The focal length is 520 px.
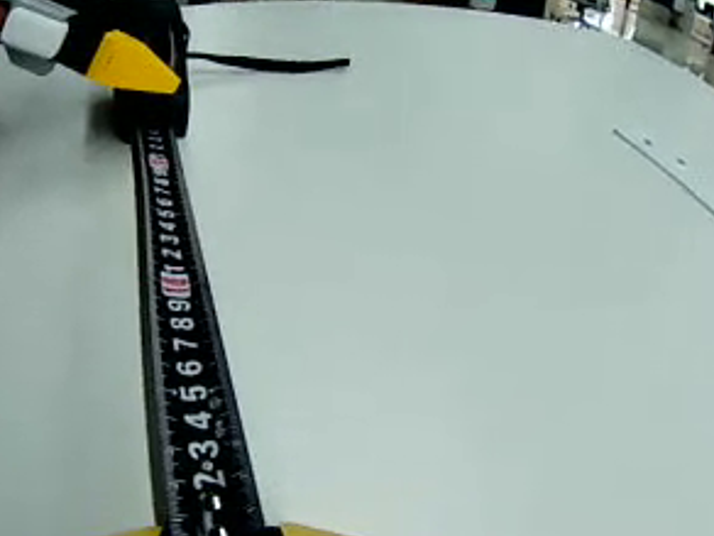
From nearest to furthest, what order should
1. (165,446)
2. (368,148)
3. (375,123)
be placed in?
(165,446)
(368,148)
(375,123)

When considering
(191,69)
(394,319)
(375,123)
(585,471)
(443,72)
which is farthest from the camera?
(443,72)

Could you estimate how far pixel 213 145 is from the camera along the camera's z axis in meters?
0.282

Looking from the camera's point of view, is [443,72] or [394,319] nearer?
[394,319]

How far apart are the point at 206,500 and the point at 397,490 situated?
0.055 metres

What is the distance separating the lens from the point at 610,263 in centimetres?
24.6

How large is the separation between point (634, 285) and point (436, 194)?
4.53 inches

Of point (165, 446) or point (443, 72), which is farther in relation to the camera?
point (443, 72)

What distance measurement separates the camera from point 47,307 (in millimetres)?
171

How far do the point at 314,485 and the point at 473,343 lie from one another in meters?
0.083

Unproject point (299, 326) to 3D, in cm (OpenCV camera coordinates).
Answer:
(-2.0, 2.1, 18.3)

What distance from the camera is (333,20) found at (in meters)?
0.566

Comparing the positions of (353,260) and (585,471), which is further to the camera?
(353,260)

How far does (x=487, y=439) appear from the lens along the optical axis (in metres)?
0.158

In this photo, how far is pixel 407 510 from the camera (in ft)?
0.444

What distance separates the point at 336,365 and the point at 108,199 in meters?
0.145

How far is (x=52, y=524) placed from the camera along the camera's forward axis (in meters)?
0.110

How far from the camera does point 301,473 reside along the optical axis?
0.139 m

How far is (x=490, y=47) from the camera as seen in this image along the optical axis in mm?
558

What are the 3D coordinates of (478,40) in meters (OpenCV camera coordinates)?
(0.161, -0.274, 0.583)

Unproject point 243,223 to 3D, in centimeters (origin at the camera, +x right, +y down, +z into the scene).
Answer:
(-5.0, -2.0, 22.7)

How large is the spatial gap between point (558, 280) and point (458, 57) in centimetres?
34.8

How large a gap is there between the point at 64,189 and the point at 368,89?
23.9cm
